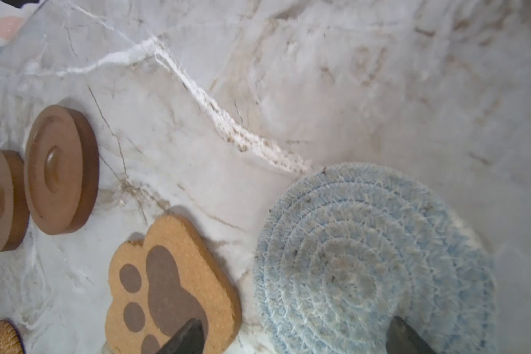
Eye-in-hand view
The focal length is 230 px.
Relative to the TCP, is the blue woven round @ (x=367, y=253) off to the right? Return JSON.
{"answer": true}

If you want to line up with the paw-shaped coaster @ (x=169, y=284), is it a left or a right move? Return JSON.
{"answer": "left"}

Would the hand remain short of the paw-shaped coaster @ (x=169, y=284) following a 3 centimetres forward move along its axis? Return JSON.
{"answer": true}

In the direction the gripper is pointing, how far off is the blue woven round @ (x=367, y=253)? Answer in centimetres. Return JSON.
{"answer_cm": 2.0}

